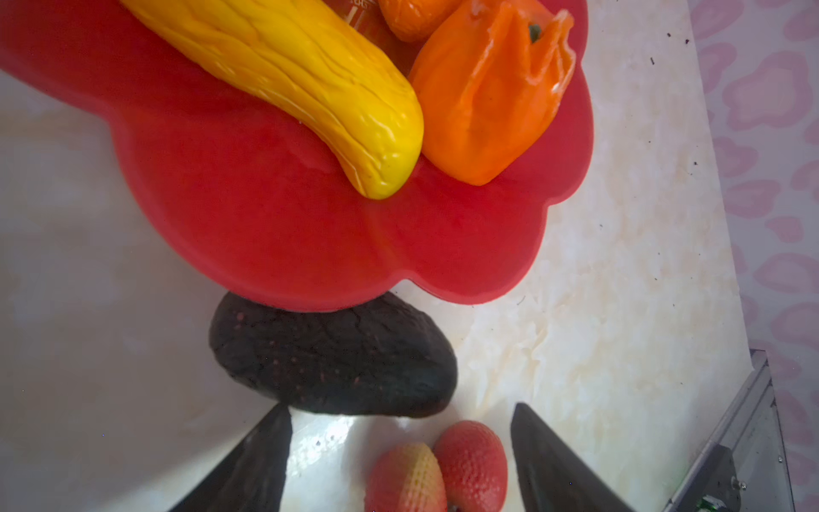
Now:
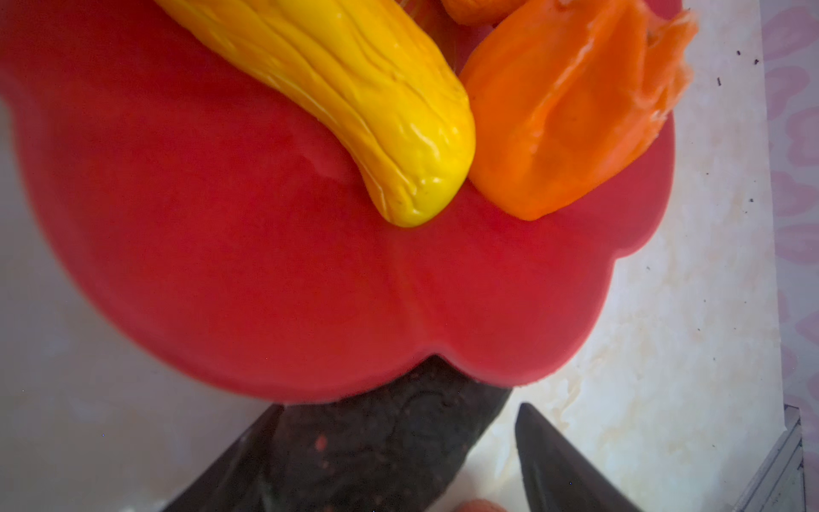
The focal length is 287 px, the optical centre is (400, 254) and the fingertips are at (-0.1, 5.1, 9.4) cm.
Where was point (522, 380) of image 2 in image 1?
[478, 299]
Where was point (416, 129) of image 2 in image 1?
[373, 117]
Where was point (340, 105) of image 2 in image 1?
[315, 105]
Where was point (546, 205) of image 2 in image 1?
[486, 169]
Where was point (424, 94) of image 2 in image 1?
[376, 91]
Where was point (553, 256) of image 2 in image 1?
[498, 205]
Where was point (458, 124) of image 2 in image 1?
[406, 111]
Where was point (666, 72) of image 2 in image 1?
[547, 56]
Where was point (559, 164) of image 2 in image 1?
[487, 133]
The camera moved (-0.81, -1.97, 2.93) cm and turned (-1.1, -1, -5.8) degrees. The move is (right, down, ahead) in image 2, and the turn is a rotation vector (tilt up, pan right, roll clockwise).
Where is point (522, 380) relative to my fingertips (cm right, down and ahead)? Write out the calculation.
In image 1: (478, 299)
Lens distortion: small
Corrected for the turn = (478, 299) rotated by (1.1, 1, 5.8) degrees = (478, 301)
Disparity in y = 301 - 380 = -79 px
Pixels from centre = 301 - 254 = 47 px
Depth = (focal length * move down - pixels from centre * move ahead) / disparity = (287 * (-1.97) - 47 * 2.93) / (-79) = (-565.39 - 137.71) / (-79) = -703.1 / (-79) = 8.9 cm
Right of the camera: about 3.8 cm
Down from the camera: about 3.6 cm
From the fingertips = (right, down, depth) - fingertips = (3.8, 3.6, 8.9) - (-0.1, 5.1, 9.4) = (3.9, -1.5, -0.5) cm
Would the fingertips close on that exact spot? maybe
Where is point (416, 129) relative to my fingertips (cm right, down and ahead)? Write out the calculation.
In image 1: (373, 117)
Lens distortion: small
Corrected for the turn = (373, 117) rotated by (1.1, 1, 5.8) degrees = (392, 109)
Disparity in x = 392 - 416 = -24 px
Pixels from centre = 392 - 400 = -8 px
Depth = (focal length * move right - pixels from centre * move ahead) / disparity = (287 * (-0.81) - (-8) * 2.93) / (-24) = (-232.47 - (-23.44)) / (-24) = -209.03 / (-24) = 8.7 cm
Right of the camera: about 0.5 cm
Down from the camera: about -3.6 cm
From the fingertips = (right, down, depth) - fingertips = (0.5, -3.6, 8.7) - (-0.1, 5.1, 9.4) = (0.6, -8.7, -0.7) cm
Would the fingertips close on that exact spot? no
